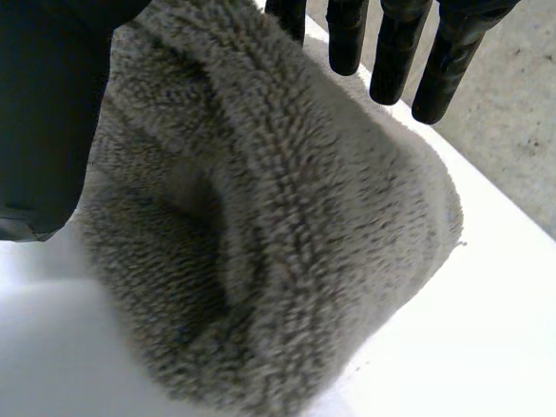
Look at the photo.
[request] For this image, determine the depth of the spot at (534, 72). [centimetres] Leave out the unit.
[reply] 52.5
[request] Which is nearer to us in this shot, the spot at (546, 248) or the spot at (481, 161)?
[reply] spot at (546, 248)
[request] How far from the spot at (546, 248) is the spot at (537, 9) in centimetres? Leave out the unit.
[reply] 32.6
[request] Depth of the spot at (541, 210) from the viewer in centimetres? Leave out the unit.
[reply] 54.3
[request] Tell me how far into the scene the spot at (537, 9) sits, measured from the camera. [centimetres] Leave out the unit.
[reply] 51.4
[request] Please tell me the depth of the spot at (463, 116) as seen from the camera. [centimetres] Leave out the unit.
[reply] 58.9
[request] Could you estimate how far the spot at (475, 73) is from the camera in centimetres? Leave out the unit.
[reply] 57.1
